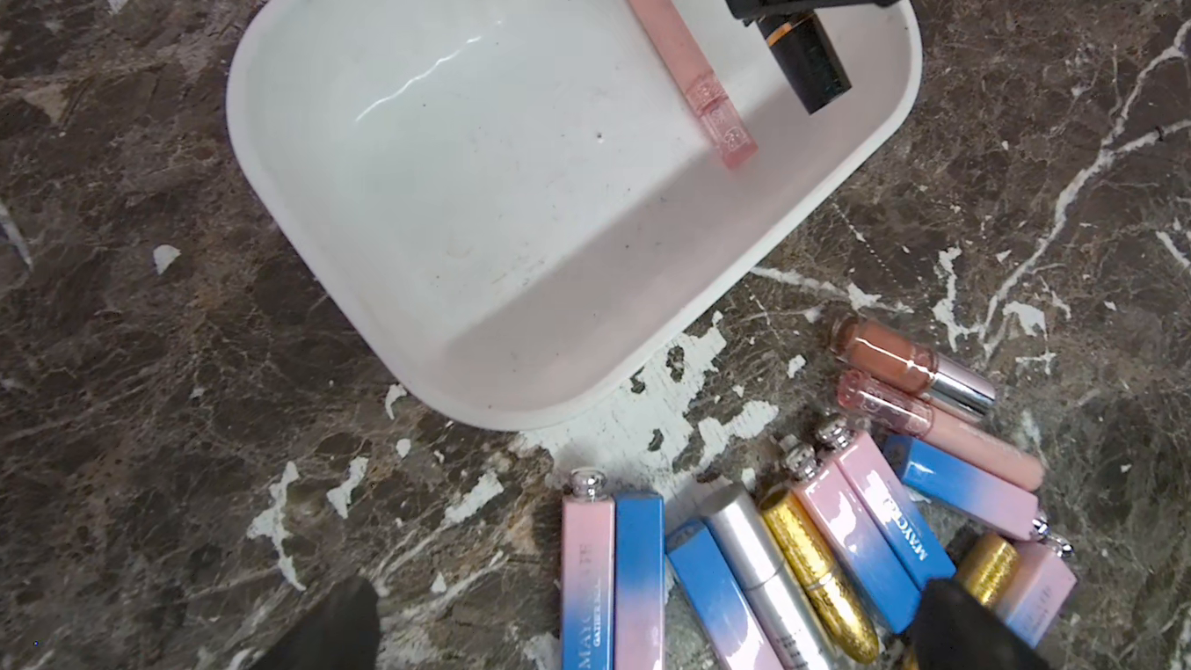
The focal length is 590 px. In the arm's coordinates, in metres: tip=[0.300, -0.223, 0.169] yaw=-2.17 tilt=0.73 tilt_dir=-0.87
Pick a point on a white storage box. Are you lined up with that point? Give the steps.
White storage box: at (464, 157)
Spot straight below the gripper: (564, 495)
Gap right in the image ≈ -0.046 m
Gap up in the image ≈ 0.132 m
Image right, in the arm's axes = (cos(yaw), sin(yaw)) = (cos(-2.17), sin(-2.17)) = (-0.564, -0.826)
Image up, in the arm's axes = (-sin(yaw), cos(yaw)) = (0.826, -0.564)
Move = gap right × image right + gap up × image up = -0.046 × (-0.564, -0.826) + 0.132 × (0.826, -0.564) = (0.135, -0.036) m
Goal = tip + move = (0.300, -0.223) + (0.135, -0.036) = (0.435, -0.259) m
Distance to move = √(0.135² + (-0.036)²) = 0.140 m
Lined up (within 0.02 m)? 0.140 ≥ 0.02, so no
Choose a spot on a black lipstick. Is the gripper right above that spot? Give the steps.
Black lipstick: at (810, 62)
Spot straight below the gripper: (564, 495)
Gap right in the image ≈ 0.083 m
Gap up in the image ≈ 0.149 m
Image right, in the arm's axes = (cos(yaw), sin(yaw)) = (cos(-2.17), sin(-2.17)) = (-0.564, -0.826)
Image up, in the arm's axes = (-sin(yaw), cos(yaw)) = (0.826, -0.564)
Move = gap right × image right + gap up × image up = 0.083 × (-0.564, -0.826) + 0.149 × (0.826, -0.564) = (0.076, -0.153) m
Goal = tip + move = (0.300, -0.223) + (0.076, -0.153) = (0.376, -0.376) m
Distance to move = √(0.076² + (-0.153)²) = 0.171 m
Lined up (within 0.02 m)? 0.171 ≥ 0.02, so no
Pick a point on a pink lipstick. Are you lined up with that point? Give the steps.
Pink lipstick: at (687, 62)
Spot straight below the gripper: (564, 495)
Gap right in the image ≈ 0.052 m
Gap up in the image ≈ 0.178 m
Image right, in the arm's axes = (cos(yaw), sin(yaw)) = (cos(-2.17), sin(-2.17)) = (-0.564, -0.826)
Image up, in the arm's axes = (-sin(yaw), cos(yaw)) = (0.826, -0.564)
Move = gap right × image right + gap up × image up = 0.052 × (-0.564, -0.826) + 0.178 × (0.826, -0.564) = (0.118, -0.143) m
Goal = tip + move = (0.300, -0.223) + (0.118, -0.143) = (0.418, -0.366) m
Distance to move = √(0.118² + (-0.143)²) = 0.185 m
Lined up (within 0.02 m)? 0.185 ≥ 0.02, so no
